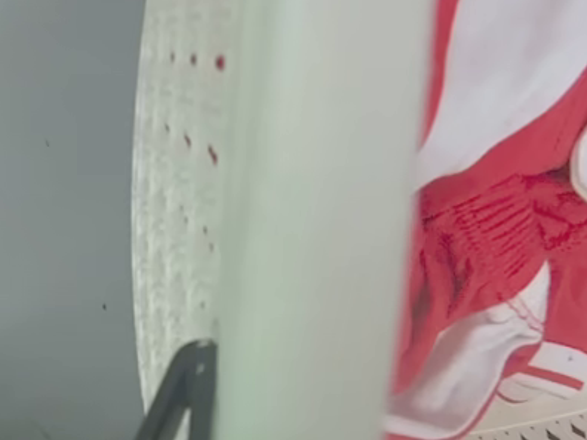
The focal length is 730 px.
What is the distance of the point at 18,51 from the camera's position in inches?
10.29

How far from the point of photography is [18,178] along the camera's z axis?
0.271 meters

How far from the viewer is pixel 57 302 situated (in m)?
0.289

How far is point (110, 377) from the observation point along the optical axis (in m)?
0.304

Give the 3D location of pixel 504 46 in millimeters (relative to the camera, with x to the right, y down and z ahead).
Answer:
(47, -38, 170)

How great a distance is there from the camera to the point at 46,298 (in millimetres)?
286

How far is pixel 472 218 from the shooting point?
19.4 centimetres

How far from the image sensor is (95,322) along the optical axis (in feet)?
0.972

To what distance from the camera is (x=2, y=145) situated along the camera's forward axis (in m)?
0.267

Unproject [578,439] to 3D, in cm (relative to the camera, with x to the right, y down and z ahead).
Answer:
(10.9, 8.4, 27.2)

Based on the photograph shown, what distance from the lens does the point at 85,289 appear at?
29.1 centimetres
